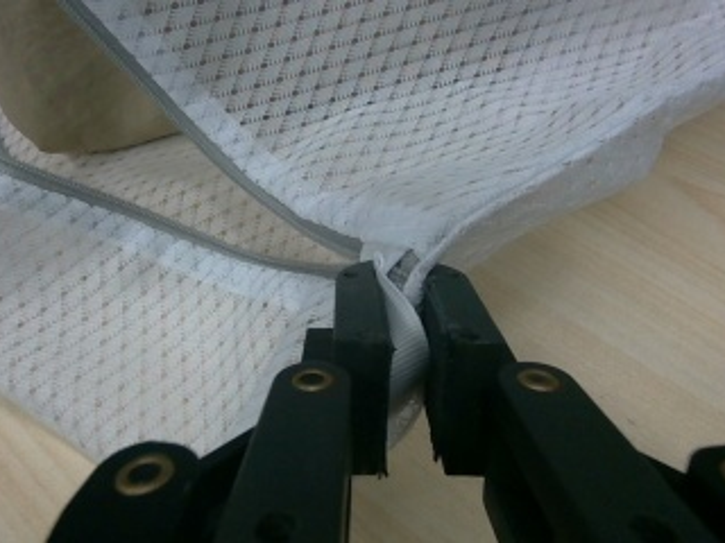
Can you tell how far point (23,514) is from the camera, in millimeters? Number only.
143

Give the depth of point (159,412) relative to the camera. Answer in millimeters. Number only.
147

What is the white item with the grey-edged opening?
A zippered mesh bag

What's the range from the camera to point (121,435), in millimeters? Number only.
142

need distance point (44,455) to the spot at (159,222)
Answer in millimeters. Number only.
82

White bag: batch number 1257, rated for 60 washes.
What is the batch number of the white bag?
1257

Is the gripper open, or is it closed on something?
The gripper is closed on a piece of the fabric.

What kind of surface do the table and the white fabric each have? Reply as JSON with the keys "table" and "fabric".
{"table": "light wood grain", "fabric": "mesh with a diamond pattern"}

